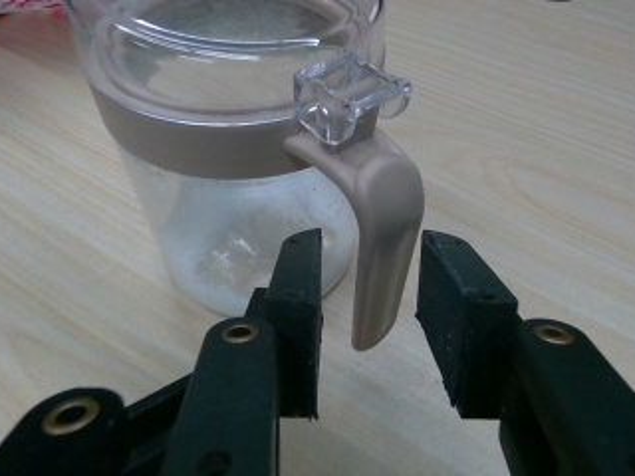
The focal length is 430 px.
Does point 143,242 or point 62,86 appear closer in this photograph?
point 143,242

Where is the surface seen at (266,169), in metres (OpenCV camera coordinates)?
(-0.013, -0.018, 0.112)

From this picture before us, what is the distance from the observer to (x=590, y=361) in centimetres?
6.1

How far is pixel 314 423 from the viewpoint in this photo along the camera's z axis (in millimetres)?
143

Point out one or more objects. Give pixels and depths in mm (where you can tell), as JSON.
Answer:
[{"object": "clear latch", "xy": [352, 94]}, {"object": "jar", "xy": [235, 149], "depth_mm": 106}]

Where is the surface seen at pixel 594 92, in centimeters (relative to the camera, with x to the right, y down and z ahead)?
(18.2, -9.6, 27.4)

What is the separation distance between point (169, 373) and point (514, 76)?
273 mm

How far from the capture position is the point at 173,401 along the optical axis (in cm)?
6.6

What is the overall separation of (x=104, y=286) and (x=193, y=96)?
4.05 inches

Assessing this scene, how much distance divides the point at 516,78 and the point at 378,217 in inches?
9.71

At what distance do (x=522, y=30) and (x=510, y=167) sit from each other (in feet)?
0.54

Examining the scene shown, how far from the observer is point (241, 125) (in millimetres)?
102

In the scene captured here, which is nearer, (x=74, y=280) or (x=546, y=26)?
(x=74, y=280)

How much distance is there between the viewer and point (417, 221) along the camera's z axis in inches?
3.71

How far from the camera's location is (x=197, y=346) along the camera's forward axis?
158 mm

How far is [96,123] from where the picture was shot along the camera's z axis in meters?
0.23

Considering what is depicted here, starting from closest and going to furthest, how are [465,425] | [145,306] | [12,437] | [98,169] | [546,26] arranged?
[12,437] → [465,425] → [145,306] → [98,169] → [546,26]

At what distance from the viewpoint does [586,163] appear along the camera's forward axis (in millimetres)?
229
